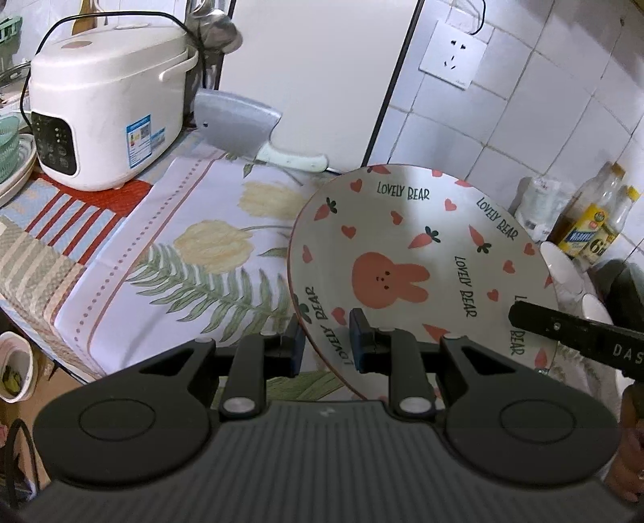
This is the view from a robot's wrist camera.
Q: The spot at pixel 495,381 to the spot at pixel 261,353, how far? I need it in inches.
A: About 2.7 in
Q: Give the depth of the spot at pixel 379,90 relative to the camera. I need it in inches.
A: About 15.8 in
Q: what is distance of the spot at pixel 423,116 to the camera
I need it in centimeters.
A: About 45.5 cm
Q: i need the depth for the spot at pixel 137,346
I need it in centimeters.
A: About 23.8 cm
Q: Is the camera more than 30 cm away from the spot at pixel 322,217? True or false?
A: False
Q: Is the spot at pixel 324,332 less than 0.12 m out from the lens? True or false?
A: False
